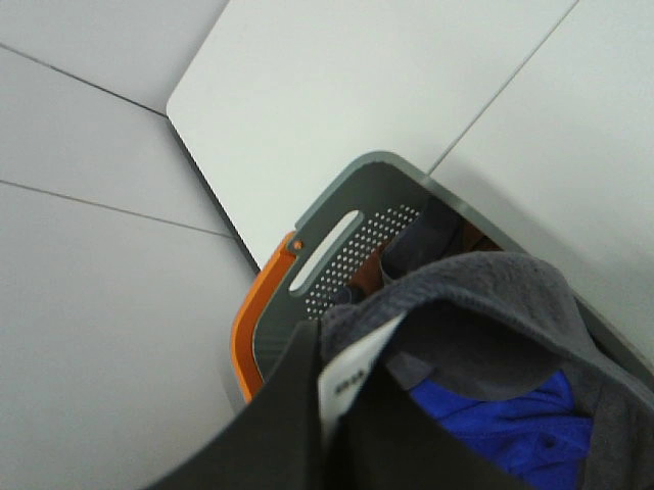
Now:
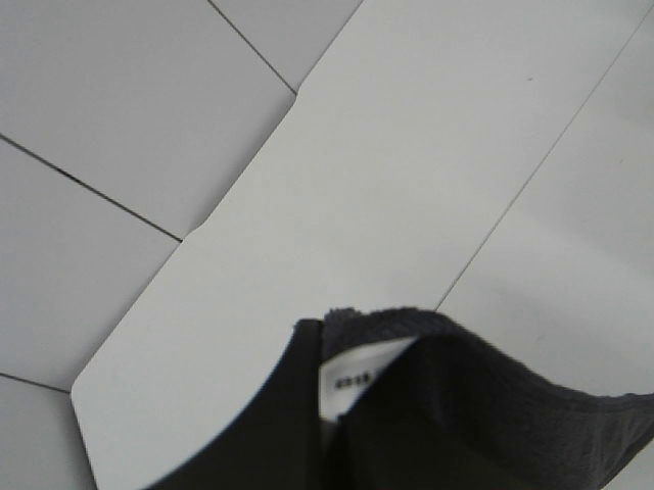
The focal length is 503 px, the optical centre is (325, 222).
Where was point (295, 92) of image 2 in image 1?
out of view
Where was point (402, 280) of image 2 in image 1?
out of view
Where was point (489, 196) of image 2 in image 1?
out of view
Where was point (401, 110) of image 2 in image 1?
out of view
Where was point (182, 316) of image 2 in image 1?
[271, 27]
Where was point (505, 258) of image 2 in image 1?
out of view
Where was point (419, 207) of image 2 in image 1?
out of view
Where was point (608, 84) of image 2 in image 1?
out of view
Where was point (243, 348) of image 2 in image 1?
[347, 48]
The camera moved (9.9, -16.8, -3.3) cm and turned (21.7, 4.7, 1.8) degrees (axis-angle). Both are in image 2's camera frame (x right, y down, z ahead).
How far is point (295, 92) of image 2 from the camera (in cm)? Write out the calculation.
In image 1: out of view, so can't triangulate
Depth by eye ≈ 111.3 cm
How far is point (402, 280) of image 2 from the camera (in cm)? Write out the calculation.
In image 1: out of view, so can't triangulate
Depth by eye ≈ 71.0 cm
